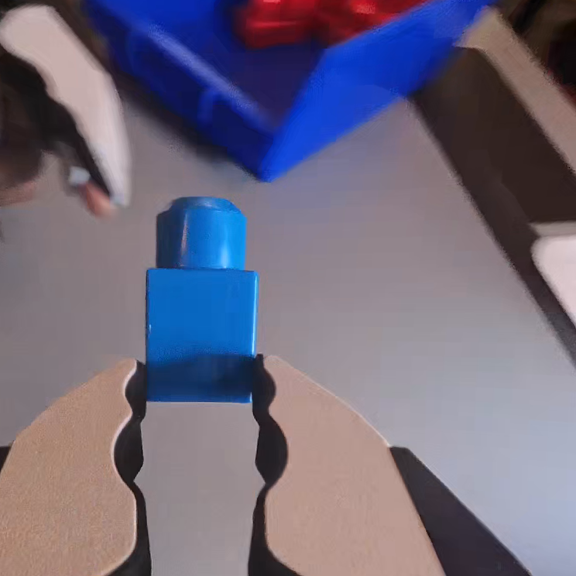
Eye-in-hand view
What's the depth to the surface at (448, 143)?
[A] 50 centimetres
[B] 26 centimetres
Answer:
[A]
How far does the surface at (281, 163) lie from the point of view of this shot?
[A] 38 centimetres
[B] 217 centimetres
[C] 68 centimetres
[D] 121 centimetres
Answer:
[A]
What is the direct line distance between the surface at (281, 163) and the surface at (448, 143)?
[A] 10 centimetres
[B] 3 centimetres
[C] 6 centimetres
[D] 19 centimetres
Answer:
[D]
